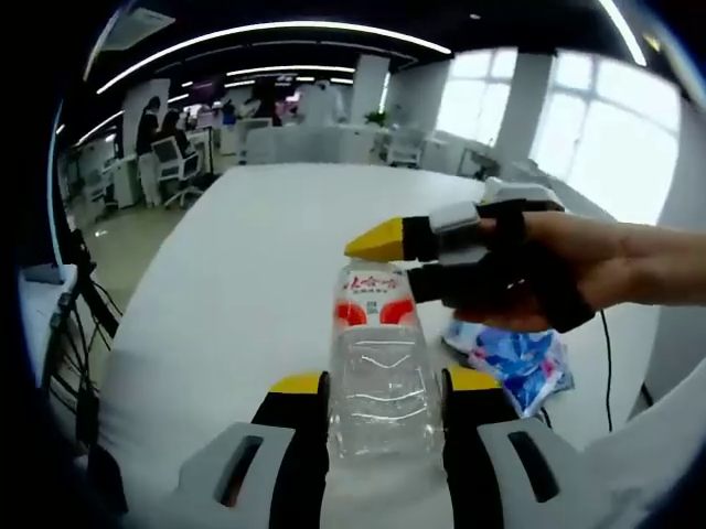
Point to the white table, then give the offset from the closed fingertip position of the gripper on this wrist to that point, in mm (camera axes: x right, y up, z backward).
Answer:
(243, 276), offset (-205, 44, -200)

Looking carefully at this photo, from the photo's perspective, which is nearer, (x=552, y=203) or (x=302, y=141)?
(x=552, y=203)

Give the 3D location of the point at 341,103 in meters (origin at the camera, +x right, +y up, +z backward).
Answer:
(-0.385, 1.886, -2.105)

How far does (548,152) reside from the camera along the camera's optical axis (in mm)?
1882

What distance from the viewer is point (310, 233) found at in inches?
17.59

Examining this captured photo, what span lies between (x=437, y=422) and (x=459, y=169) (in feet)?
11.34

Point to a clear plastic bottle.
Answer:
(375,369)

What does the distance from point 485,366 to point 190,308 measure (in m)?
0.39

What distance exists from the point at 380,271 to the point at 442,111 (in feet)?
15.44

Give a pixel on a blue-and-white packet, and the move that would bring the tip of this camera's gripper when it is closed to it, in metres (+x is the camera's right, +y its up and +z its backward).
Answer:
(513,358), offset (0.175, -0.059, -0.119)

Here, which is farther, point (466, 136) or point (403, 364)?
point (466, 136)

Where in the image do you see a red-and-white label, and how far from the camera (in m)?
(373, 300), 0.133 m

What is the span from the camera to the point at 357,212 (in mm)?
551

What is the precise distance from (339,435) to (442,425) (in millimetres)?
42

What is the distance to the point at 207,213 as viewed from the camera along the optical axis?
1.519 feet

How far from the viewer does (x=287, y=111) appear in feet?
7.54

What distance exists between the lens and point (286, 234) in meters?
0.43

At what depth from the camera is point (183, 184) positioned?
2.03 meters

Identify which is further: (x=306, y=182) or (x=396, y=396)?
(x=306, y=182)

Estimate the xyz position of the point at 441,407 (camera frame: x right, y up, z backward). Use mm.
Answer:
(28, -57, -84)

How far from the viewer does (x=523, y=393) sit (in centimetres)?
19.9
